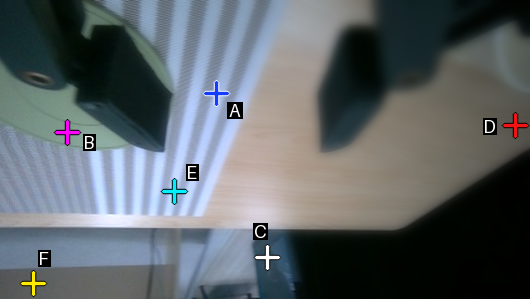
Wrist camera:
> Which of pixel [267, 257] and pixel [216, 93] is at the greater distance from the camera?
pixel [267, 257]
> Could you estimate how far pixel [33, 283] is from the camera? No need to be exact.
119 cm
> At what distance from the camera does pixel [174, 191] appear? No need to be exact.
38 cm
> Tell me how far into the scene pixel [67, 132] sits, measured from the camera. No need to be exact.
27 cm
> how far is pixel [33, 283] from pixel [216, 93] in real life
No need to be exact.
149 cm
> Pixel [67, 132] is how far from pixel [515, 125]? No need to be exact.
57 cm
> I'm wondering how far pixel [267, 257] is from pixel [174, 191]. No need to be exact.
171 cm
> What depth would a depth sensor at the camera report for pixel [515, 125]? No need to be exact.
39 cm
